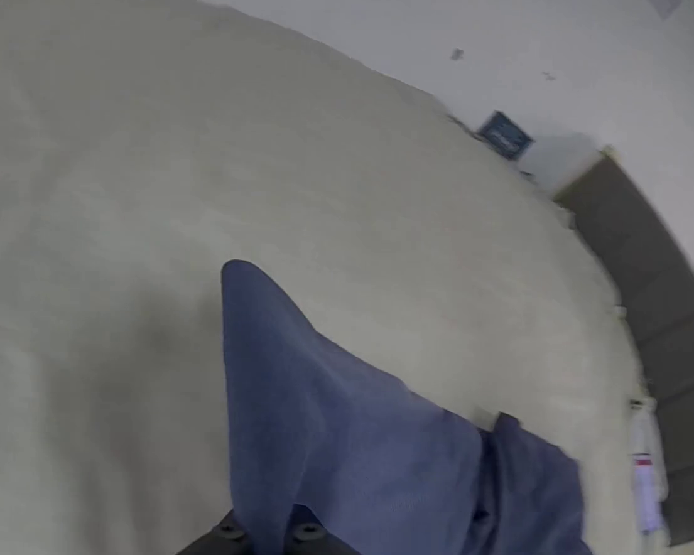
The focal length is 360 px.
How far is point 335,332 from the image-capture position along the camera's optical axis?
0.263 meters

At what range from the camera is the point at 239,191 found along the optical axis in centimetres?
29.3

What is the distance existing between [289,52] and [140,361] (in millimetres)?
664

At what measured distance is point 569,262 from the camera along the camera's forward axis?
0.755 metres

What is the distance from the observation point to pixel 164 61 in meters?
0.371

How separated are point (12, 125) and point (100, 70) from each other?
0.140m

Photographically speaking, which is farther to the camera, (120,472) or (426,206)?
(426,206)

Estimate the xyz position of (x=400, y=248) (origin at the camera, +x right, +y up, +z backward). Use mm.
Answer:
(56, 31, -374)

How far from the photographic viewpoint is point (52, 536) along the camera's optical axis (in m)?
0.093

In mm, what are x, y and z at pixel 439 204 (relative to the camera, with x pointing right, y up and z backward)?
(132, 105, -497)

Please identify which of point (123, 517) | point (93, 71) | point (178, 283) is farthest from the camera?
point (93, 71)

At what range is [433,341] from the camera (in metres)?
0.324

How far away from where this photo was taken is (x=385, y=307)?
1.022 feet

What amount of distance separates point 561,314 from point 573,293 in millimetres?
140

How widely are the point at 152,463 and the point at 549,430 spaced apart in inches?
16.91

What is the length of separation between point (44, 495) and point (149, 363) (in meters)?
0.094

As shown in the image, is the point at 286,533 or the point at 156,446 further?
the point at 156,446

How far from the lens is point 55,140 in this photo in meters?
0.219

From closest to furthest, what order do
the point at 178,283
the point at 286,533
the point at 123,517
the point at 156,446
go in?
the point at 286,533 → the point at 123,517 → the point at 156,446 → the point at 178,283

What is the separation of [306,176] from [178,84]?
19.1 cm

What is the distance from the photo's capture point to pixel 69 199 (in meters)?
0.200

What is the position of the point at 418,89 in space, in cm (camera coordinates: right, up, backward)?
(23.6, 57.5, -100.5)

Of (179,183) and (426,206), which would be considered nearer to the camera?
(179,183)
